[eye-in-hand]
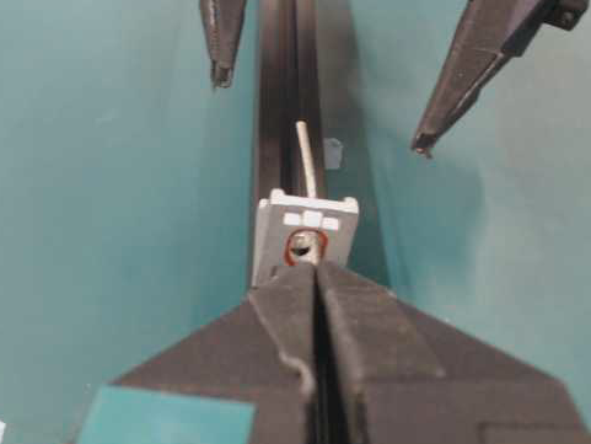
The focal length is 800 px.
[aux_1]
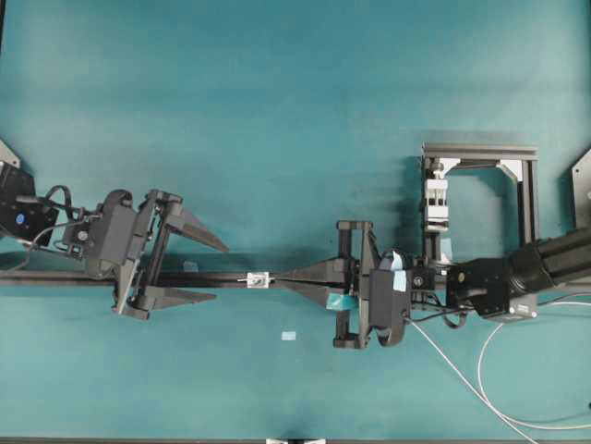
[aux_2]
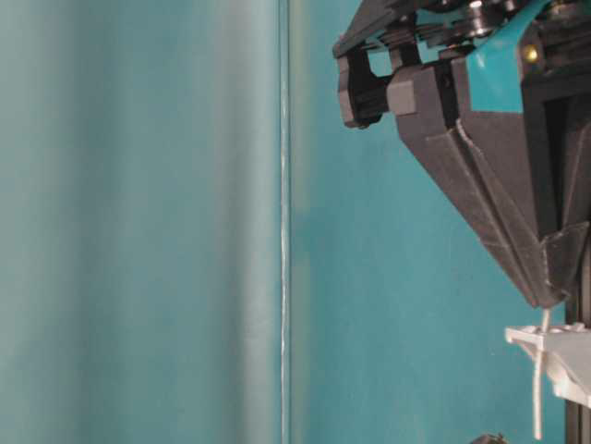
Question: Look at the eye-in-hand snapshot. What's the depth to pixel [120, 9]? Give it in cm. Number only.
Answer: 33.8

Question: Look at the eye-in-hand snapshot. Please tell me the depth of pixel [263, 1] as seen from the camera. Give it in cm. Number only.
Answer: 29.0

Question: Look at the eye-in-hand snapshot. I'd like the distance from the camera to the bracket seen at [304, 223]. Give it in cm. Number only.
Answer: 17.0

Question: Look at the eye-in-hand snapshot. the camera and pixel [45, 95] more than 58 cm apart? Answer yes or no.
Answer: No

